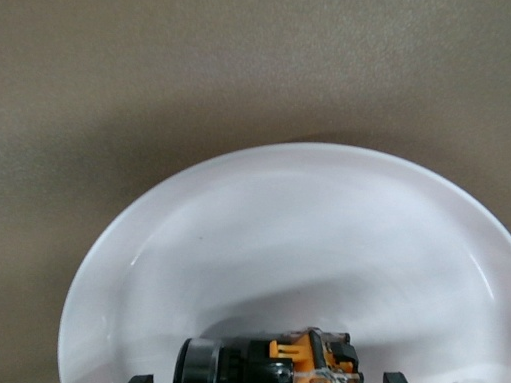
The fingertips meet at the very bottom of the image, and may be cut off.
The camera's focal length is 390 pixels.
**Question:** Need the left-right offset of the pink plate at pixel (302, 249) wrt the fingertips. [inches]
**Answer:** right by 0.5

